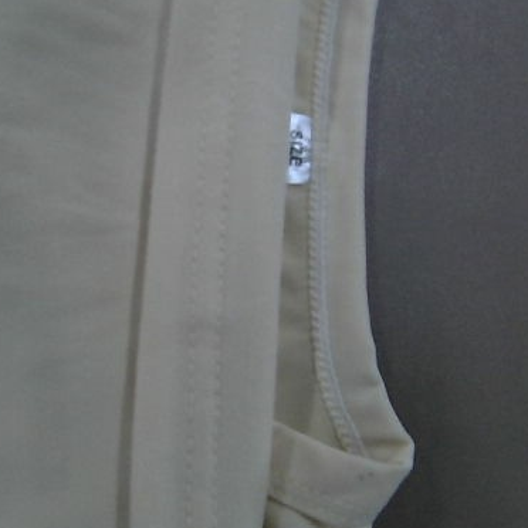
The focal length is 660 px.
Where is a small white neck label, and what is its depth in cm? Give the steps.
Location: (297, 149)
Edges: (298, 185), (301, 114)
Size in pixels = √((301 - 298)² + (185 - 114)²) = 71 px
True size ≈ 2.0 cm
Depth = focal length × true size / size in pixels = 660 × 2.0 / 71 = 18.6 cm
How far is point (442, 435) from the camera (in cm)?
17.4
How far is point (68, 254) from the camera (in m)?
0.168
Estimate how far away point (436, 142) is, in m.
0.185
